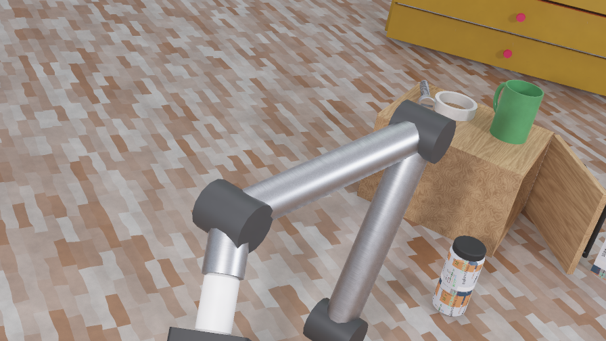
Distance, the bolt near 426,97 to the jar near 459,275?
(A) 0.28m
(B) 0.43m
B
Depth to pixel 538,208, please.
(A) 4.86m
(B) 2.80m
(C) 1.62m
C
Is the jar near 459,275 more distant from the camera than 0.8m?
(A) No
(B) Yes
B
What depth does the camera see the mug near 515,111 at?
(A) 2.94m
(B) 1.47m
B
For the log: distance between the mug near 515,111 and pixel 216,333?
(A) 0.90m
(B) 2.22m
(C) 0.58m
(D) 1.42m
A
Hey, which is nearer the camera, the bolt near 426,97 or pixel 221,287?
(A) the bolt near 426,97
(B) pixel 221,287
B
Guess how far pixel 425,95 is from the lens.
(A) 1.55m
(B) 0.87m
A
